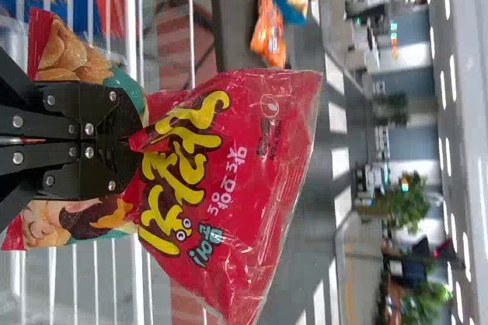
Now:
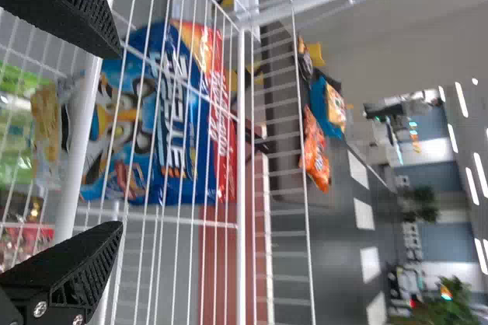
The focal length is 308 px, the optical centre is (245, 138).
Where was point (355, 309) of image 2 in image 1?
[324, 200]
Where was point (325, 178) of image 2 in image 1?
[279, 62]
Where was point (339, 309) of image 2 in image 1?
[308, 201]
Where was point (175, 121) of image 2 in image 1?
out of view
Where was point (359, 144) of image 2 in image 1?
[336, 48]
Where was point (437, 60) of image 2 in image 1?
out of view
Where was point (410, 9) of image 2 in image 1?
out of view
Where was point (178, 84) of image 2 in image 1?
out of view
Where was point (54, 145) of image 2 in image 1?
out of view
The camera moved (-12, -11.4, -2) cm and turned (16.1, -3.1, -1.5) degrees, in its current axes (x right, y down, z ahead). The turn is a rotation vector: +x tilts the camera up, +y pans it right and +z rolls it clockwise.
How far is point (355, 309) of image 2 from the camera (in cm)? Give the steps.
Same point in image 1: (324, 200)
Lens distortion: small
Corrected for the turn = (324, 200) rotated by (-16.1, 3.1, 1.5) degrees = (349, 303)
Shift in x = 349 - 355 = -6 px, too small to triangulate
Depth ~ 413.0 cm
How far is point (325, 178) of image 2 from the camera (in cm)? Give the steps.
Same point in image 1: (279, 62)
Lens distortion: small
Corrected for the turn = (279, 62) rotated by (-16.1, 3.1, 1.5) degrees = (296, 151)
Shift in x = 296 - 325 = -29 px
Pixels from centre = 296 - 245 = 51 px
Depth = (focal length * move right - pixels from centre * move ahead) / shift = (308 * (-12) - 51 * (-2)) / (-29) = (-3696 - (-102)) / (-29) = -3594 / (-29) = 123.9 cm
